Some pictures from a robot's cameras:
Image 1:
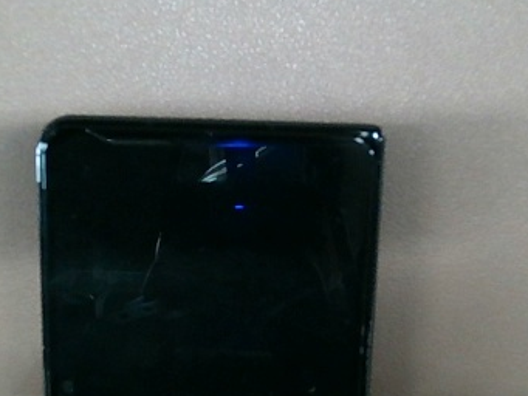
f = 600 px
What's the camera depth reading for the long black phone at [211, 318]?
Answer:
About 13 centimetres.
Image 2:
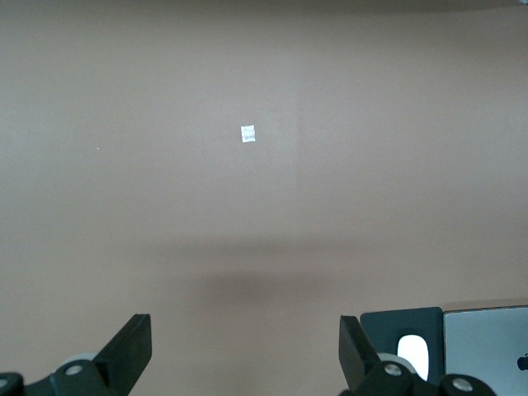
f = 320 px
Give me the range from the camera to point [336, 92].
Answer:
About 59 centimetres.
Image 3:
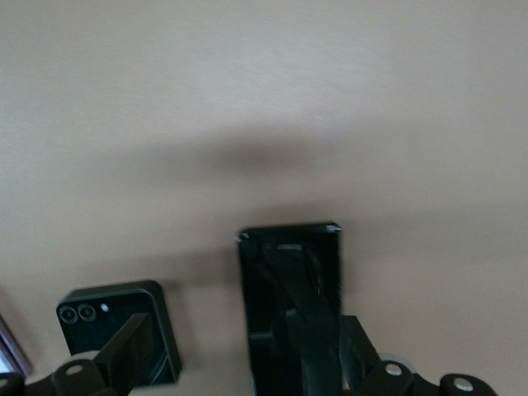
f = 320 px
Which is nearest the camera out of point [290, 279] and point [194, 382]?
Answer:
Point [290, 279].
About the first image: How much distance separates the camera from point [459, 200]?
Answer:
About 14 centimetres.
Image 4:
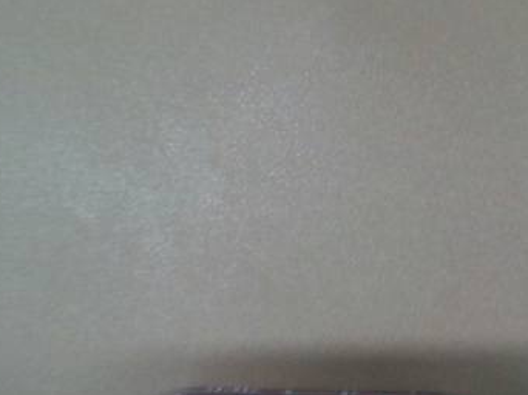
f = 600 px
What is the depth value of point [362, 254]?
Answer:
About 15 centimetres.
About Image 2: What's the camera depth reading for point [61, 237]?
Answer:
About 60 centimetres.
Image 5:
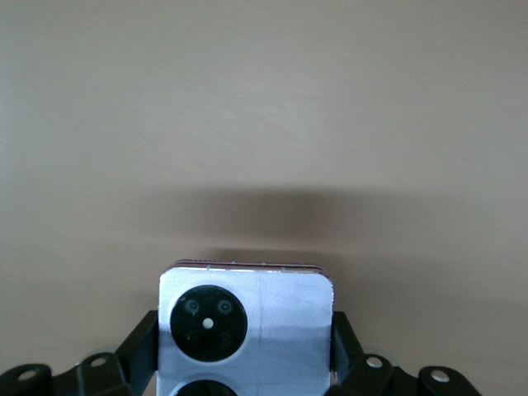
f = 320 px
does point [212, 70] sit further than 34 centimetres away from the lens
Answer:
No.
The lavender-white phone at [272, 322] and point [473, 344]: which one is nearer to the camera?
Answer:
The lavender-white phone at [272, 322].
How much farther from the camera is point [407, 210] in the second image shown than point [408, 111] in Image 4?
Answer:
45 centimetres.
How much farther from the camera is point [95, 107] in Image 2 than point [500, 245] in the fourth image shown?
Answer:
43 centimetres.
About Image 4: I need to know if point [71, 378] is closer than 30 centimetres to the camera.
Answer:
Yes.
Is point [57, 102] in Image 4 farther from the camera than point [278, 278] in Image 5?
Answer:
Yes.
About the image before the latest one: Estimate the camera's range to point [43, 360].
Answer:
About 16 centimetres.
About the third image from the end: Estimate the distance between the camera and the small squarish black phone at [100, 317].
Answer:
About 23 centimetres.
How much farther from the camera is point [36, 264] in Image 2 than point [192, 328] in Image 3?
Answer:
36 centimetres.
